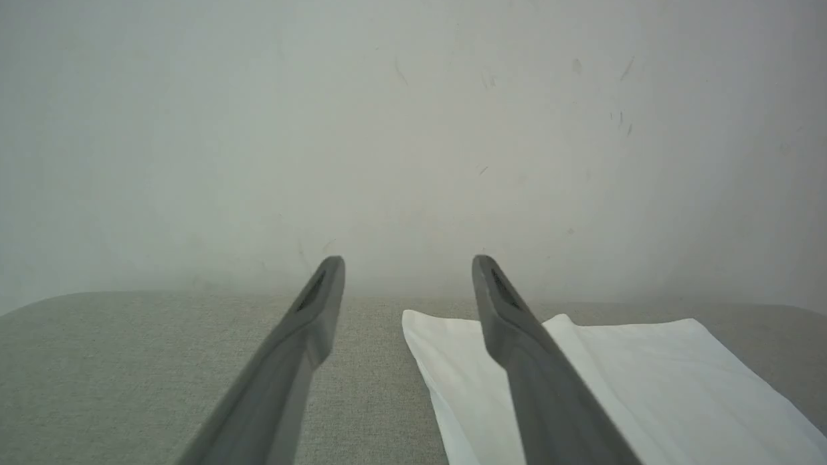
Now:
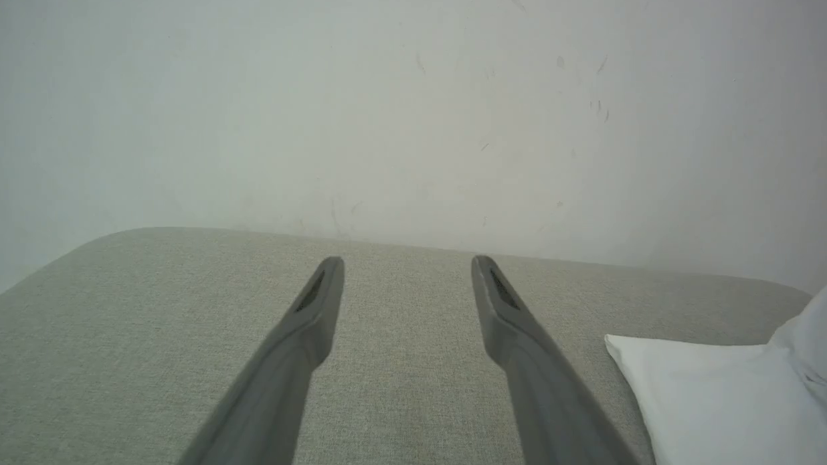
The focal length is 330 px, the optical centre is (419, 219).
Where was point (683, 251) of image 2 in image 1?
[704, 284]
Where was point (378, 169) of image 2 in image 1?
[354, 209]
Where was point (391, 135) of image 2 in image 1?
[368, 170]
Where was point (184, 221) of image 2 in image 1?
[123, 273]
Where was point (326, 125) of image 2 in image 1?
[287, 160]
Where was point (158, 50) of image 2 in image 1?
[62, 73]
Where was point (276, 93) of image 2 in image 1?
[219, 122]
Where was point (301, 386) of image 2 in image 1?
on the gripper
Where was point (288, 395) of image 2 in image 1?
on the gripper
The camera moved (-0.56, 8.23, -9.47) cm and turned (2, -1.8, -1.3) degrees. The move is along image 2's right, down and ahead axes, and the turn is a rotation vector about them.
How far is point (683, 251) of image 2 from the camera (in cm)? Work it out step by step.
Match in image 1: (704, 284)
Lens distortion: too large to triangulate
Estimated depth ≈ 63.0 cm
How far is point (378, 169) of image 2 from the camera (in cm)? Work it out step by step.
Match in image 1: (354, 209)
Lens distortion: small
With the camera's turn undone = (354, 209) rotated by (-2, 1.8, 1.3) degrees = (365, 219)
Shift in y = 219 - 169 = 50 px
Pixels from centre = 219 - 219 = 0 px
Depth = (focal length × move down - pixels from centre × move ahead) / shift = (330 × 8.23 - 0 × (-9.47)) / 50 = (2715.9 - 0) / 50 = 2715.9 / 50 = 54.3 cm
